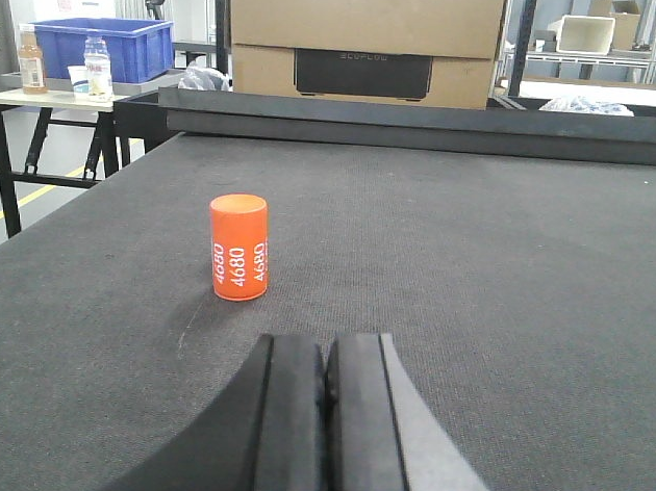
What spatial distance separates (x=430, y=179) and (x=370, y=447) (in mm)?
710

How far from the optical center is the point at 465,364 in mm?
369

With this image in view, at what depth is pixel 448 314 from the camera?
0.428 metres

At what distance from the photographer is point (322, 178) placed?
736 mm

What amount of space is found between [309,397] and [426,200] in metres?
0.611

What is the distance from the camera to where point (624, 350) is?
1.310 feet

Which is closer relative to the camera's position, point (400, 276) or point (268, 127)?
point (400, 276)

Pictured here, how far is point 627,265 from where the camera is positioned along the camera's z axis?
53.7 centimetres

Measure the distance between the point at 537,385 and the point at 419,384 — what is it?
8.0 centimetres

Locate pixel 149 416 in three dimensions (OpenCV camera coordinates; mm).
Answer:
(-104, 100, 305)

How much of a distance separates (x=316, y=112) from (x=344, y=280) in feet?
1.644

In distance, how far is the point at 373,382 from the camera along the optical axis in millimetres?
92

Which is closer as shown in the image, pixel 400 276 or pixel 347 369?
pixel 347 369

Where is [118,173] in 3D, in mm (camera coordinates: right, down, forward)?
(-298, -103, 723)

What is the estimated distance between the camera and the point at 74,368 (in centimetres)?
33.9

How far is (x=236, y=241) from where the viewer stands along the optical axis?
0.398 metres

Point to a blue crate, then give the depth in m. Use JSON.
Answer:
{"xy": [135, 55], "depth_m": 1.425}

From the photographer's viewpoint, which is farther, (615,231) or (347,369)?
(615,231)
